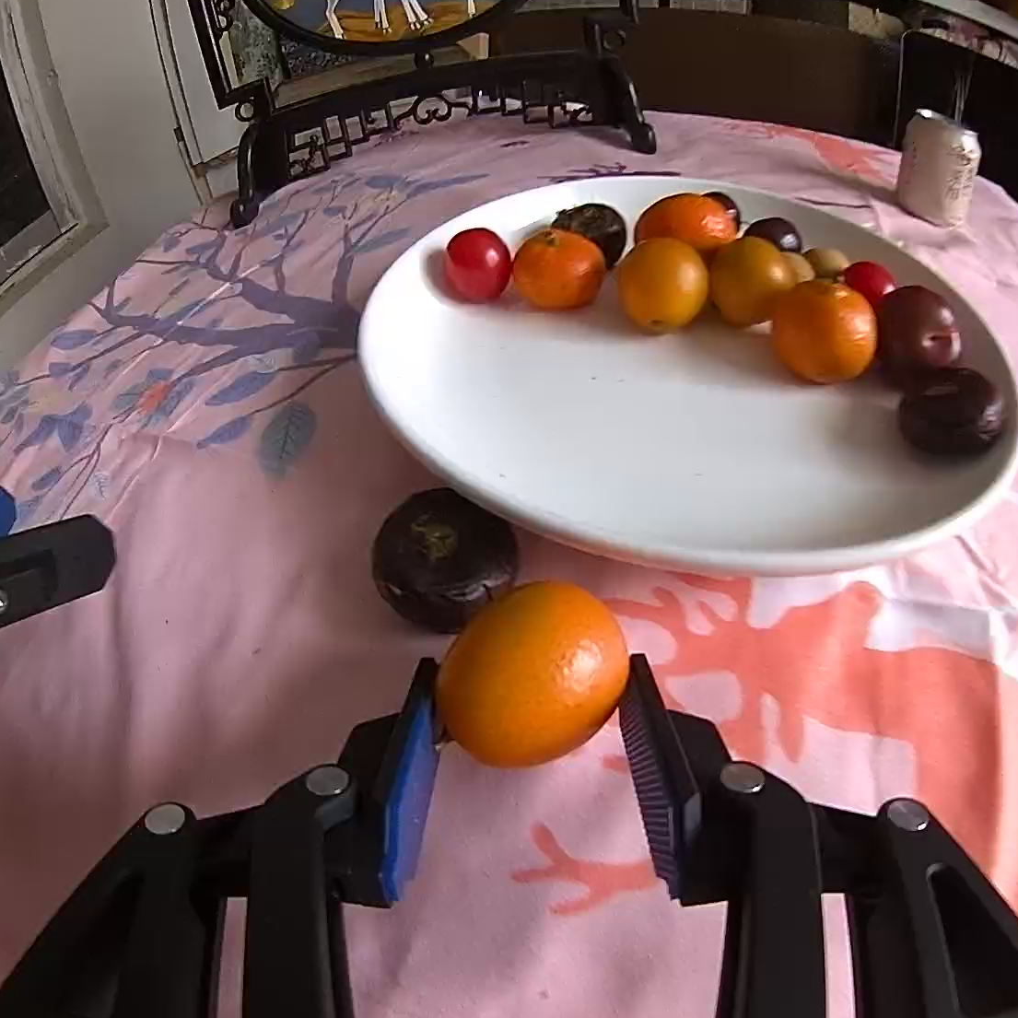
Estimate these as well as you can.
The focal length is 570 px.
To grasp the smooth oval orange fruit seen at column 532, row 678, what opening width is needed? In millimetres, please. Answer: Roughly 39 millimetres
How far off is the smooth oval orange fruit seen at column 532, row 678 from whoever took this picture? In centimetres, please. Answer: Roughly 10.0 centimetres
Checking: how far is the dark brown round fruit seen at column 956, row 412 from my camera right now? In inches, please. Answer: Roughly 5.6 inches
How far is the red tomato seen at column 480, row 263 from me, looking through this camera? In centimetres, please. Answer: Roughly 21.8 centimetres
